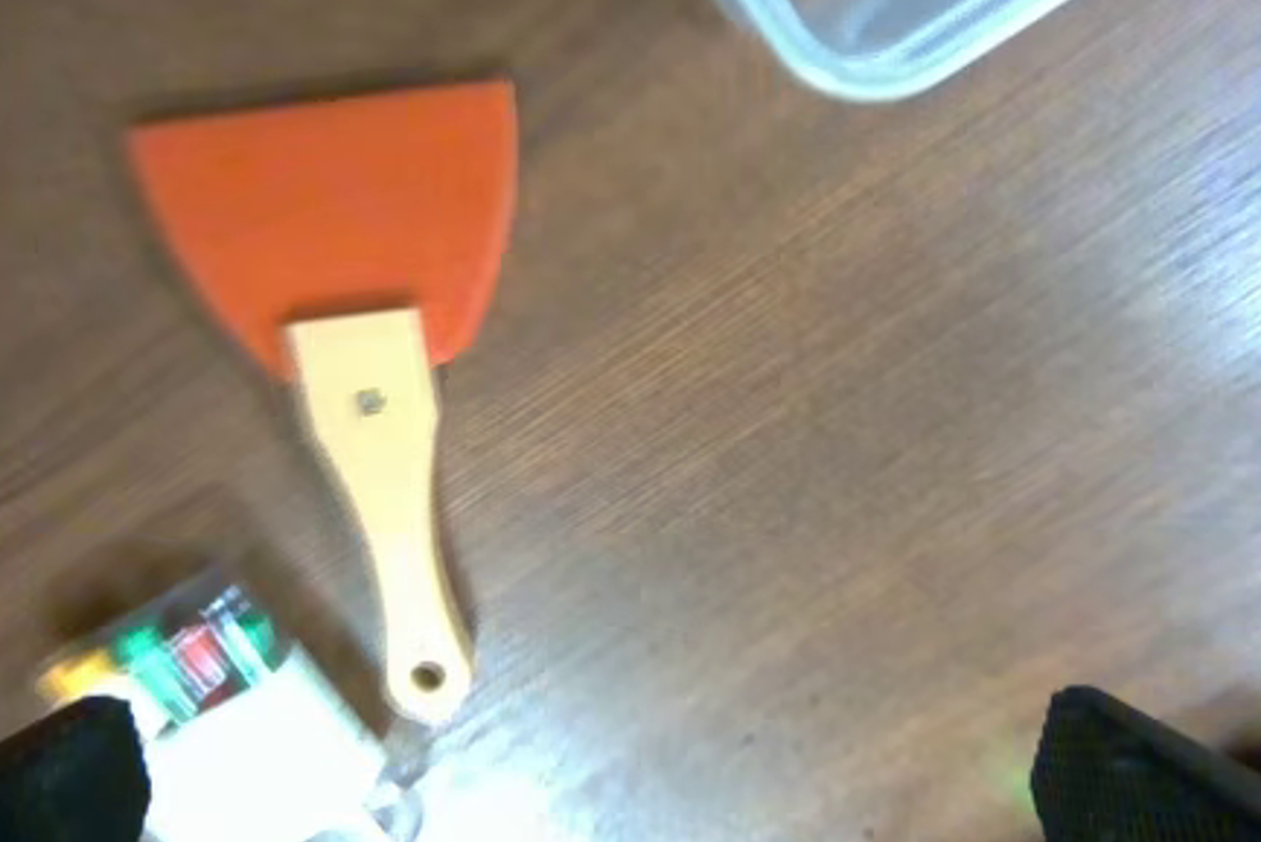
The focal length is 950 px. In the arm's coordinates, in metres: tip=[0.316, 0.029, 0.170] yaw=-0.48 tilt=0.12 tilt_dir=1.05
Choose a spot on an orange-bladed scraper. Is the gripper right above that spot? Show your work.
Orange-bladed scraper: at (333, 202)
Going straight down, the gripper lands at: (590, 317)
Error right in the image ~ -0.066 m
Error up in the image ~ 0.031 m
Image right, in the arm's axes = (cos(yaw), sin(yaw)) = (cos(-0.48), sin(-0.48)) = (0.887, -0.462)
Image up, in the arm's axes = (-sin(yaw), cos(yaw)) = (0.462, 0.887)
Move = error right * image right + error up * image up = -0.066 * (0.887, -0.462) + 0.031 * (0.462, 0.887) = (-0.044, 0.058) m
New position = tip + move = (0.316, 0.029) + (-0.044, 0.058) = (0.272, 0.087) m
Length of the move = sqrt((-0.044)**2 + 0.058**2) = 0.073 m
Lined up (within 0.02 m)? 0.073 >= 0.02, so no
